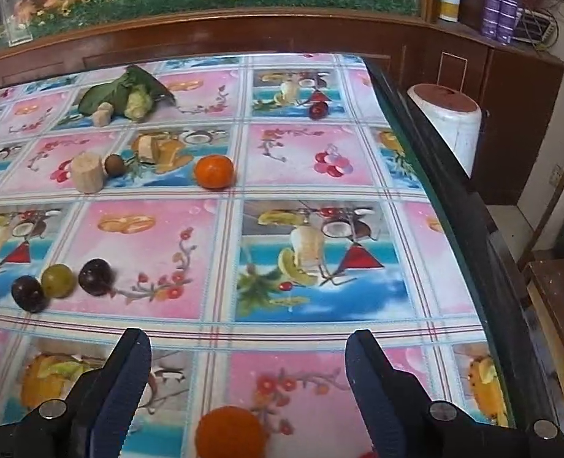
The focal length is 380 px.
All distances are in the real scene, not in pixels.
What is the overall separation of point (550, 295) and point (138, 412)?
2.946ft

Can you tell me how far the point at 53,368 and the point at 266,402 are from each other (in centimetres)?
13.9

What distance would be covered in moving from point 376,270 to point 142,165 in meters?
0.256

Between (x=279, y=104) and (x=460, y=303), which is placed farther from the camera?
(x=279, y=104)

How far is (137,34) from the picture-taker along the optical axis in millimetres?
1130

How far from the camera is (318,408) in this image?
194 millimetres

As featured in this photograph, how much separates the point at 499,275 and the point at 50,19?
1560mm

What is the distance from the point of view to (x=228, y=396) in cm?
19.8

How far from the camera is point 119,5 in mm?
1107

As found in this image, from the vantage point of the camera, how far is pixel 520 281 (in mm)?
262

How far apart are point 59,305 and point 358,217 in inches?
9.76

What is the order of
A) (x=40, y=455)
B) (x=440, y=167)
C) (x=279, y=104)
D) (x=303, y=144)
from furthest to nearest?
(x=279, y=104) > (x=303, y=144) > (x=440, y=167) > (x=40, y=455)

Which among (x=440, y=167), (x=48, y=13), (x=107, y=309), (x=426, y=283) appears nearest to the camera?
(x=107, y=309)

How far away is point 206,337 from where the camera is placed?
0.227 metres

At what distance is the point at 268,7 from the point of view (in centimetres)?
114.4

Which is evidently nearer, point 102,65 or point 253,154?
point 253,154

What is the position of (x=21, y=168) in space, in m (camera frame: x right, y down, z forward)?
(-0.315, -0.076, 0.376)

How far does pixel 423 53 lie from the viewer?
122.7 centimetres

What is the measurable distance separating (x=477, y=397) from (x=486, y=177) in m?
1.444

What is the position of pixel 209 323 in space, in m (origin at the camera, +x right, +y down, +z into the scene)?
(-0.046, 0.061, 0.236)

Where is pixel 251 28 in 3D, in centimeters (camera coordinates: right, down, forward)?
(-9.2, -68.4, 115.5)

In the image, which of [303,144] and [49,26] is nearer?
[303,144]

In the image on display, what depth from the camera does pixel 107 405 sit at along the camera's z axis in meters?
0.073
